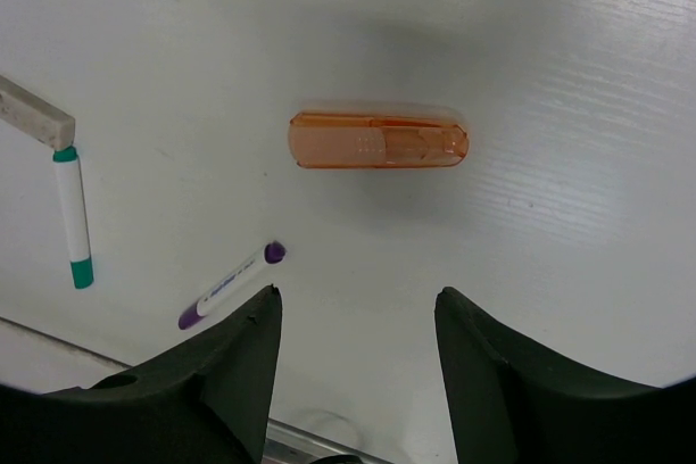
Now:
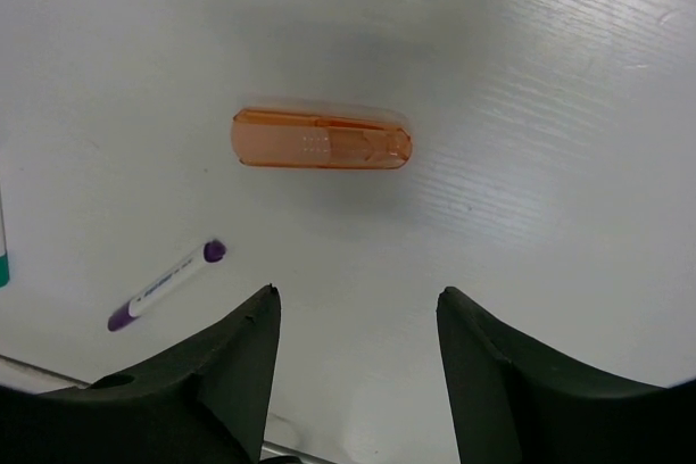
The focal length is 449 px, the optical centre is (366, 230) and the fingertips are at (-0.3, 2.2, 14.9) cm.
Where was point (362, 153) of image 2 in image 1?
[417, 152]
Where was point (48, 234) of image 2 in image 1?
[125, 239]
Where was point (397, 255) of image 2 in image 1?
[455, 255]
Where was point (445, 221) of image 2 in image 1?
[504, 219]
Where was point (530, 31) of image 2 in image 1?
[593, 15]
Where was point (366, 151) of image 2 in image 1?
[422, 150]
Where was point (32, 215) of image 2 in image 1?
[111, 221]
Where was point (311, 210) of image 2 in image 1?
[367, 211]
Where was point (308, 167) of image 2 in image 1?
[364, 168]
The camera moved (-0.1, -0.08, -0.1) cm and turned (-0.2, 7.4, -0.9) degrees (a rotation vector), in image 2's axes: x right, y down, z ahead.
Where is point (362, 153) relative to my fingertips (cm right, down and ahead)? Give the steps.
In image 1: (417, 152)
Lens distortion: small
Without the rotation = (417, 152) rotated by (0.2, -7.4, 0.9) degrees = (360, 151)
Shift in x = 360 - 362 = -2 px, too small to triangulate
Estimated depth ≈ 20.6 cm
Right of the camera = (x - centre x) × depth / focal length = (362 - 366) × 20.6 / 449 = -0.2 cm
Down from the camera = (y - centre y) × depth / focal length = (153 - 230) × 20.6 / 449 = -3.5 cm
Offset = (right, down, depth) - fingertips = (-0.2, -3.5, 20.6) - (-0.3, 2.2, 14.9) = (0.1, -5.7, 5.7) cm
Between the fingers? no
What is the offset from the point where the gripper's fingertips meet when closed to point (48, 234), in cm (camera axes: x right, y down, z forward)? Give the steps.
In image 1: (125, 239)
Lens distortion: small
Without the rotation = (125, 239) rotated by (0.2, -7.4, 0.9) degrees = (44, 234)
Shift in x = 44 - 48 = -4 px, too small to triangulate
Estimated depth ≈ 28.5 cm
Right of the camera ≈ -20.5 cm
Down from the camera ≈ 0.3 cm
Offset = (right, down, depth) - fingertips = (-20.5, 0.3, 28.5) - (-0.3, 2.2, 14.9) = (-20.2, -1.9, 13.6) cm
Between the fingers? no
